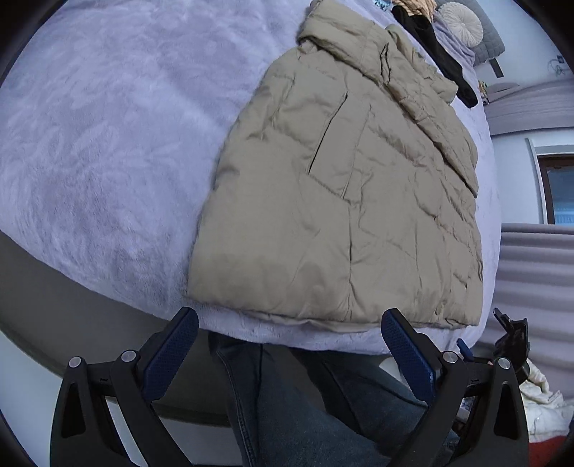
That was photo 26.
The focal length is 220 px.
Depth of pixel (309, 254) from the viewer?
Approximately 5.4 inches.
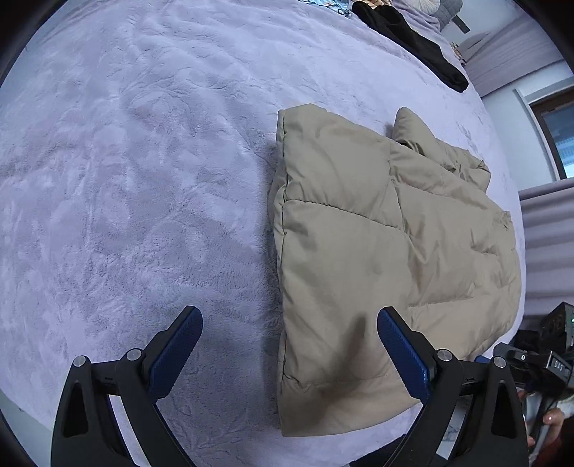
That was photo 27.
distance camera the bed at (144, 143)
Approximately 6.0 inches.
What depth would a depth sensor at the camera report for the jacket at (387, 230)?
Approximately 6.1 inches.
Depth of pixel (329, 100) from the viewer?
Approximately 9.2 inches.
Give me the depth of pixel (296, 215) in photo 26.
Approximately 5.6 inches.
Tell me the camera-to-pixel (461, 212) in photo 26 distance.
Approximately 12.7 inches.
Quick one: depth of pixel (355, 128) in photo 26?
Approximately 7.6 inches.
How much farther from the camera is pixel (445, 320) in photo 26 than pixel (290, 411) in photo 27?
5.4 inches.
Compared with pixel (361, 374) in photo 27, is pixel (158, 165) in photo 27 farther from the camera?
Yes.
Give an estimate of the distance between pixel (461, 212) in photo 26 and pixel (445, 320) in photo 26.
Approximately 8.2 inches.
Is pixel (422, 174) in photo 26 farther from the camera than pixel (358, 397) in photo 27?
Yes.
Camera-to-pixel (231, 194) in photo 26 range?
Approximately 4.8 inches.
